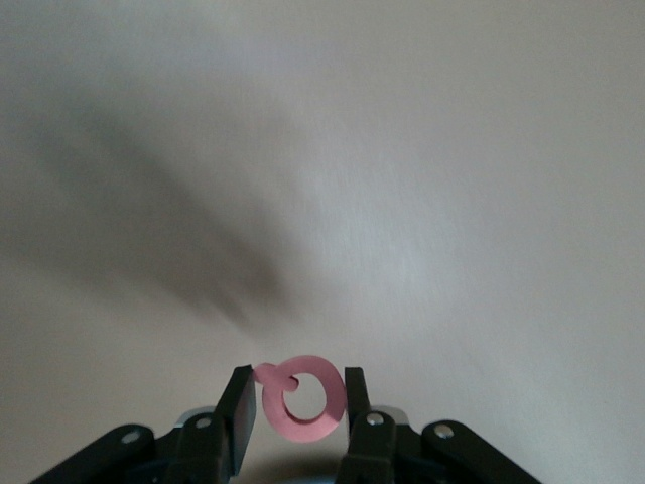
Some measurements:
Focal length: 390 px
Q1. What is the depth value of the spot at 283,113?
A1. 8.0 inches

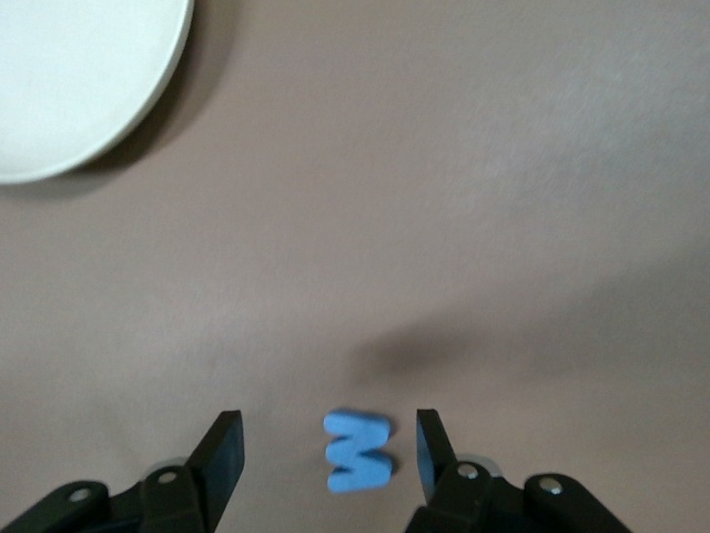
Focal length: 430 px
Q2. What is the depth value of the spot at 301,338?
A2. 8.7 inches

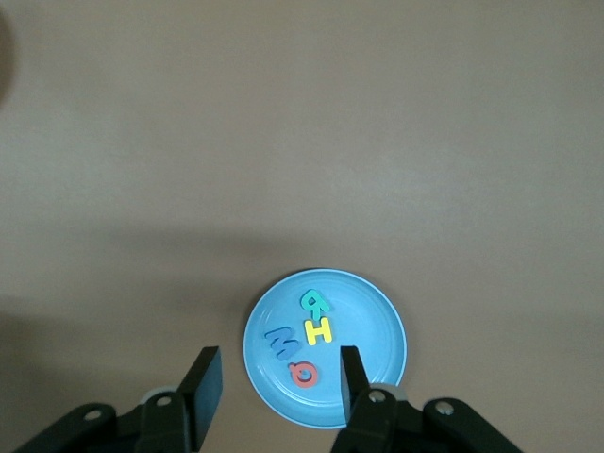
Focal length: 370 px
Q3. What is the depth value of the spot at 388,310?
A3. 17.5 inches

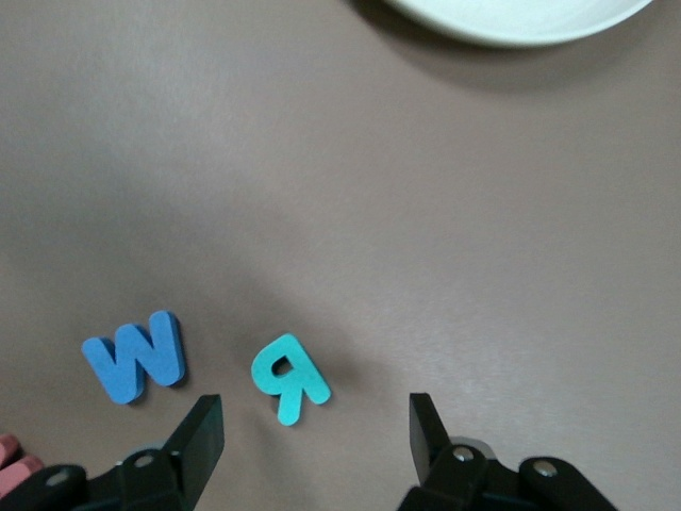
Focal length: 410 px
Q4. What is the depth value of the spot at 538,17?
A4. 7.9 inches

